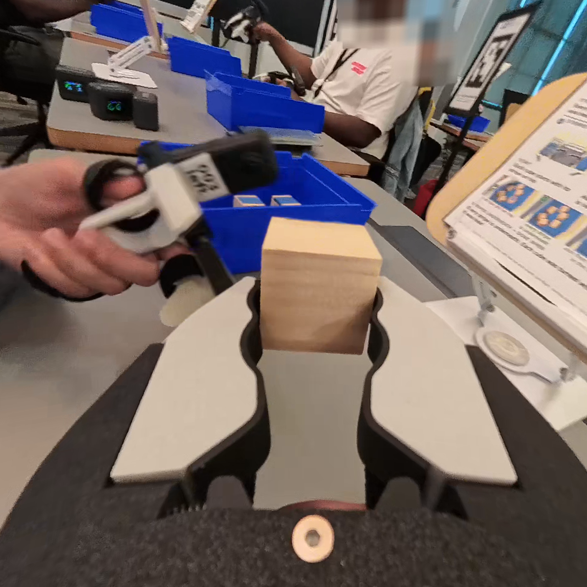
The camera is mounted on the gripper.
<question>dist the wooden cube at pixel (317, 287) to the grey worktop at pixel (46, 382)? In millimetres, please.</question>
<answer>Looks like 289 millimeters.</answer>
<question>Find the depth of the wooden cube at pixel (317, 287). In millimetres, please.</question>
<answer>Roughly 112 millimeters from the viewpoint.</answer>
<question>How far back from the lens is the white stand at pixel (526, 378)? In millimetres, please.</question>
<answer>I'd estimate 407 millimeters.</answer>
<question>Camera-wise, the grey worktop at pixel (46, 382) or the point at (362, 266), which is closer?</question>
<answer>It looks like the point at (362, 266) is nearer.</answer>
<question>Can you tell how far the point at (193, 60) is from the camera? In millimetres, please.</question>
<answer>Roughly 1463 millimeters.</answer>
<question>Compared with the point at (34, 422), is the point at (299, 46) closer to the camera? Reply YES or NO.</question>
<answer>NO</answer>
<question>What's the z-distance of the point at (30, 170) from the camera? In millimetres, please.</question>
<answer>Around 237 millimeters.</answer>
